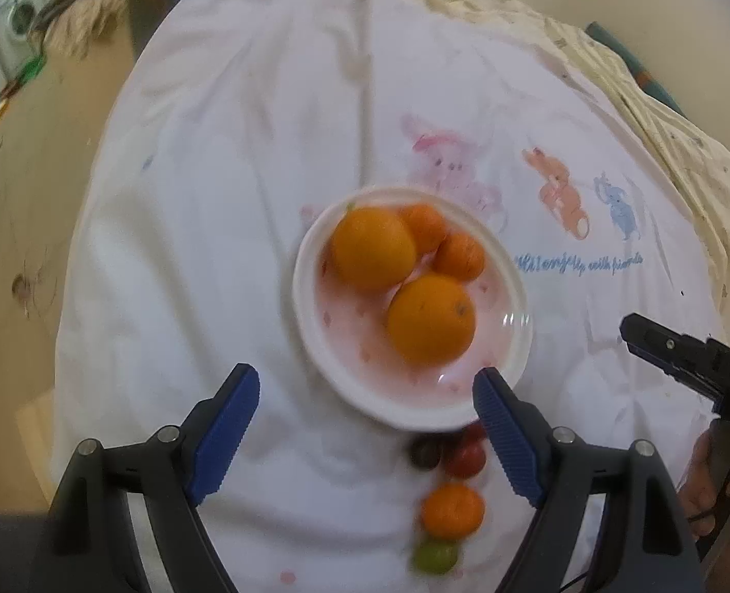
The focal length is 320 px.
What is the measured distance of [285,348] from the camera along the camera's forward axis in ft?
0.66

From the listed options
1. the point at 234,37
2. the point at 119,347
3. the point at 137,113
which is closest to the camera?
the point at 119,347

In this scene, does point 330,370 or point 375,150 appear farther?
point 375,150

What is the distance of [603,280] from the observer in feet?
1.04

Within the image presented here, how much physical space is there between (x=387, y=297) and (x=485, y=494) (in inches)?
7.12

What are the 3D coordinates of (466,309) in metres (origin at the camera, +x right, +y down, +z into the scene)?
(0.067, 0.009, 0.202)

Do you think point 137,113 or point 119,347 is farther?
point 137,113

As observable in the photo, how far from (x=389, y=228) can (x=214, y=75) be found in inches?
9.88

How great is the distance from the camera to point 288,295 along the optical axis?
8.39 inches

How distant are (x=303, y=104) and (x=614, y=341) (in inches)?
17.29

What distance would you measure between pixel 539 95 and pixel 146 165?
0.61 metres

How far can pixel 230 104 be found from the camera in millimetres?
245

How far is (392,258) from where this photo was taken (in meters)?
0.21

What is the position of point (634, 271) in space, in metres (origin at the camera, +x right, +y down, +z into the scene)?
(0.385, -0.031, 0.330)

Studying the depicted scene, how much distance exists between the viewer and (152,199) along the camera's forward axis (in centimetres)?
18.0

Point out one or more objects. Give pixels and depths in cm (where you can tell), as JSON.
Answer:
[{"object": "green grape", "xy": [435, 556]}, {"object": "white plate", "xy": [312, 337], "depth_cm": 19.7}, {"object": "dark grape", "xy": [425, 453], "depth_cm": 20.0}]

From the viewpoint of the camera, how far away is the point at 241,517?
5.84 inches

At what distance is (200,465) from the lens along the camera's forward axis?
0.205ft
